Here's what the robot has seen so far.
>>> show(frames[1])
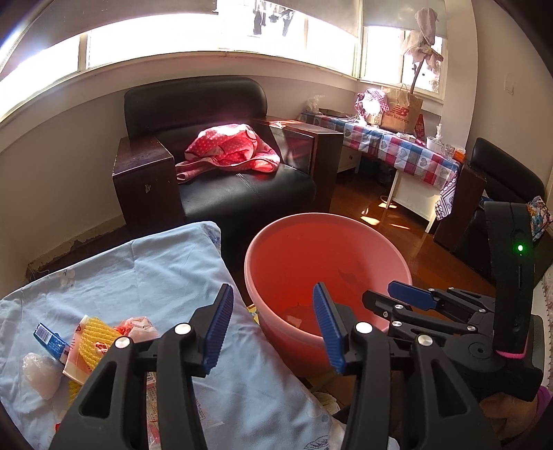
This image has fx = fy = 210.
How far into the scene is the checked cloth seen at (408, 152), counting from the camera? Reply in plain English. 1073 millimeters from the camera.
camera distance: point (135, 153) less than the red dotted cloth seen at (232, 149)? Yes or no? yes
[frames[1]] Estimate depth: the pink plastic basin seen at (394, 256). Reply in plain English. Depth: 279 millimeters.
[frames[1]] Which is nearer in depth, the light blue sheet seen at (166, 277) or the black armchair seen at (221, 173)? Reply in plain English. Closer: the light blue sheet
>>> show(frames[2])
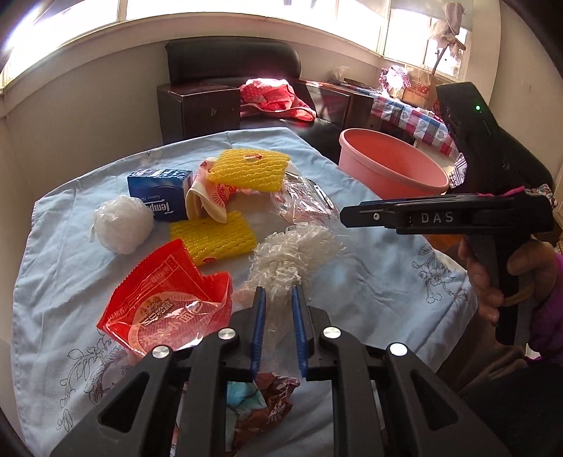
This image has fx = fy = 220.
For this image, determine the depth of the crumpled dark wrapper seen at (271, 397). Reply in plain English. Somewhere near 93 millimeters.
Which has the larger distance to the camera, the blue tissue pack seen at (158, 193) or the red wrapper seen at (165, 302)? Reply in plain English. The blue tissue pack is the more distant one.
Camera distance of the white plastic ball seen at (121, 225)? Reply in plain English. Around 154 millimeters.
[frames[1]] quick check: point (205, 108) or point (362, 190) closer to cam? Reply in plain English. The closer one is point (205, 108).
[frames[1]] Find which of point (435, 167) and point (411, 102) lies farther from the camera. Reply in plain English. My answer is point (411, 102).
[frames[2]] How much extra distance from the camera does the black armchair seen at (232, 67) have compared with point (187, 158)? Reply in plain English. Depth difference is 532 millimeters.
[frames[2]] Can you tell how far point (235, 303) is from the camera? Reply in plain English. 131 millimeters.
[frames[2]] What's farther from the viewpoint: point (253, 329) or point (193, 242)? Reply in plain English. Point (193, 242) is the more distant one.
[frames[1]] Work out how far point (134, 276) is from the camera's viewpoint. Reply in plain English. Depth: 268 millimeters.
